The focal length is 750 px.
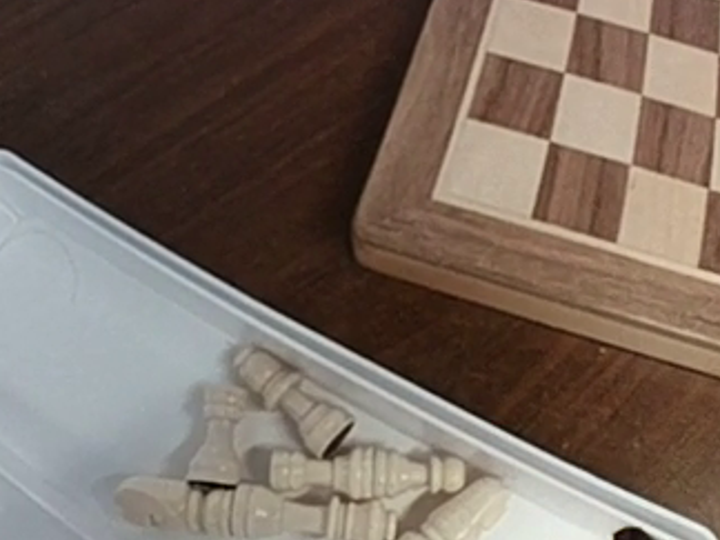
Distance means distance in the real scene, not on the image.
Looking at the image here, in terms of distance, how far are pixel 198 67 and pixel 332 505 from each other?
18.1 centimetres

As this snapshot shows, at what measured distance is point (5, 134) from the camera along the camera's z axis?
11.18 inches

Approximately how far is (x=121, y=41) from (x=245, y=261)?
119 millimetres

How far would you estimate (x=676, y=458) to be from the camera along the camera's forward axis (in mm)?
234

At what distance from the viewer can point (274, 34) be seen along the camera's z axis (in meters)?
0.299

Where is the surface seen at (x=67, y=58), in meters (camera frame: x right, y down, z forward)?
(-0.126, -0.090, 0.297)

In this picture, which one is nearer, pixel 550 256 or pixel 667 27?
pixel 550 256

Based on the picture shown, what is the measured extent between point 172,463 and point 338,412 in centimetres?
5.7

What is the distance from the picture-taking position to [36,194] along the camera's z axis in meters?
0.232

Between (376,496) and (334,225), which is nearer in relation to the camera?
(376,496)

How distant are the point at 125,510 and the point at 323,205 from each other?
0.413 feet

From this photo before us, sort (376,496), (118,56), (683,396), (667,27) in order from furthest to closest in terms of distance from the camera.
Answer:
(118,56) → (667,27) → (683,396) → (376,496)

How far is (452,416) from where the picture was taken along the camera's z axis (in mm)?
202

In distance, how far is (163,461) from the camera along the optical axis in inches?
9.18

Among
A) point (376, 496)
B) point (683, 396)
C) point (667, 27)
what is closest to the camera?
point (376, 496)

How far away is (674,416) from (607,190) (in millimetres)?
80

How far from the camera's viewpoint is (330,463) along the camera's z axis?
22.3cm

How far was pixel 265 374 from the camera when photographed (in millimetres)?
233

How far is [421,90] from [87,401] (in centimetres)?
15.8

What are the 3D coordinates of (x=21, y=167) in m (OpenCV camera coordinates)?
(-0.112, -0.033, 0.229)

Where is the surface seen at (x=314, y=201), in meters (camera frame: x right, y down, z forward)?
(-0.017, -0.025, 0.270)

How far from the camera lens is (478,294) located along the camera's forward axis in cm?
24.5

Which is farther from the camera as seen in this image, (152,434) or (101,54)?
(101,54)
